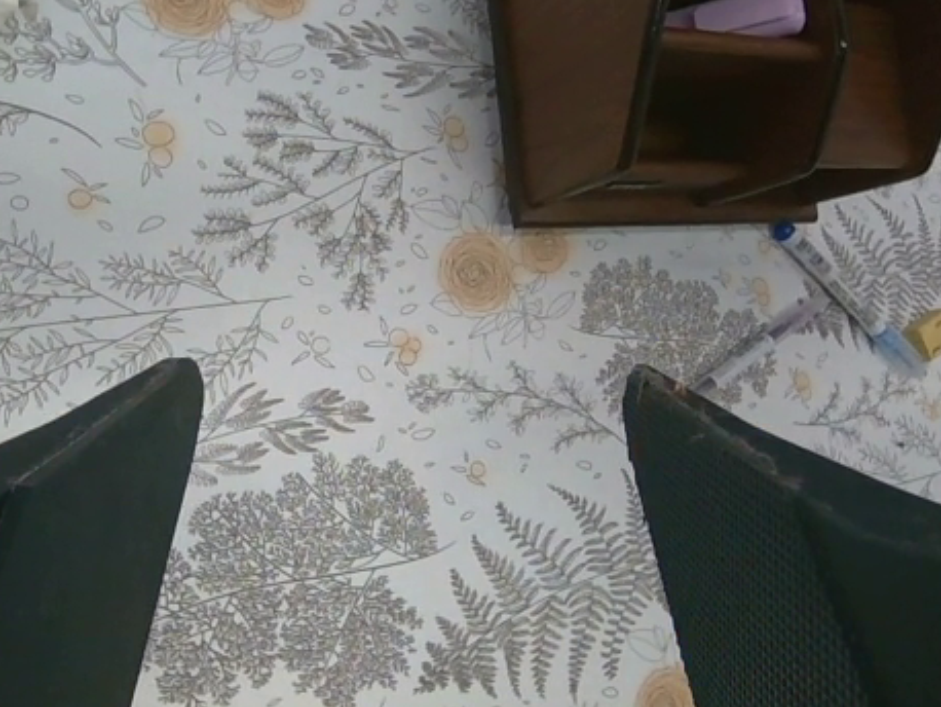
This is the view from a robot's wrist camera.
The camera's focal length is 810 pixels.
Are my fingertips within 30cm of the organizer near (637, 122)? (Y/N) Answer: Y
